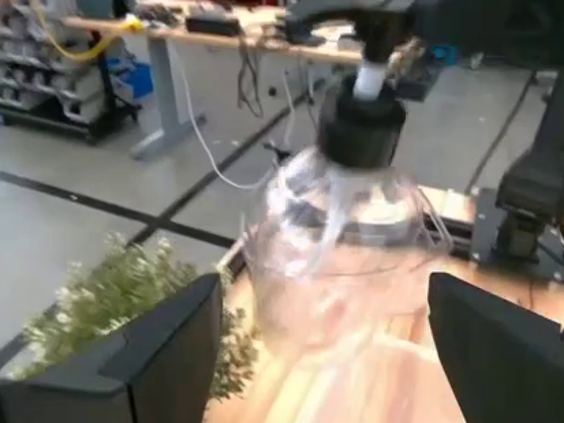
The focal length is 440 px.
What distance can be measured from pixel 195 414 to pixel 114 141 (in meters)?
3.10

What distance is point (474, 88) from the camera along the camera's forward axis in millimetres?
3699

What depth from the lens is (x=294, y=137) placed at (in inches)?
118.09

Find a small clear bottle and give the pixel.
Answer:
[327,229]

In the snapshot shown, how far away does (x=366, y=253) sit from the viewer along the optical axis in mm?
168

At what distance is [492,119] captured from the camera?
3188 mm

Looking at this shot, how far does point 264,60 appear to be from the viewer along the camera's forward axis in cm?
369.7

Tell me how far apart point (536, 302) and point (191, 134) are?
2.70 m

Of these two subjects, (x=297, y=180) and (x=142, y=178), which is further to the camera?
(x=142, y=178)

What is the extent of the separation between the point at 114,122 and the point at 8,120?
79.5 centimetres

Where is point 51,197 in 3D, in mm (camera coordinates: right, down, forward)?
(-1250, -77, 2405)

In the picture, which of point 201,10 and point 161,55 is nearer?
point 201,10

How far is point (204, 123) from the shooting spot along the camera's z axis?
124.78 inches

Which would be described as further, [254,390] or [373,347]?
[373,347]

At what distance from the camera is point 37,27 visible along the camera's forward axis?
252.0cm

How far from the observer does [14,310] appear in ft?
5.70

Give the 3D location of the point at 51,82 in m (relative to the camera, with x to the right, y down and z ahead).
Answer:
(-1.439, -0.804, 2.776)

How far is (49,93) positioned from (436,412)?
3026mm
